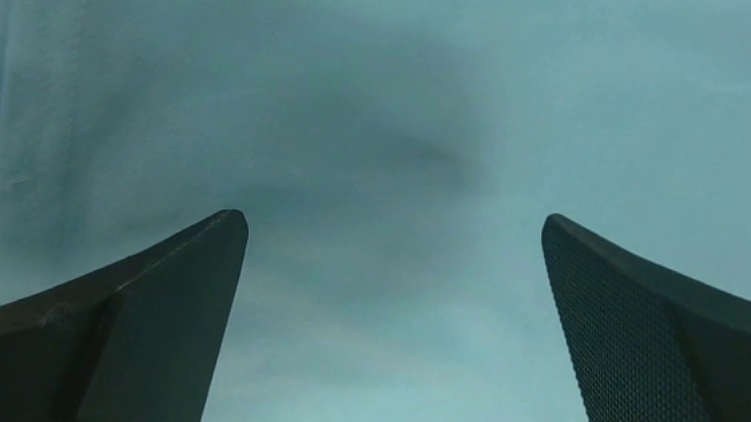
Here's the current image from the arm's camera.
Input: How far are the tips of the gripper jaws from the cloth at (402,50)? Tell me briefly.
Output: 52 mm away.
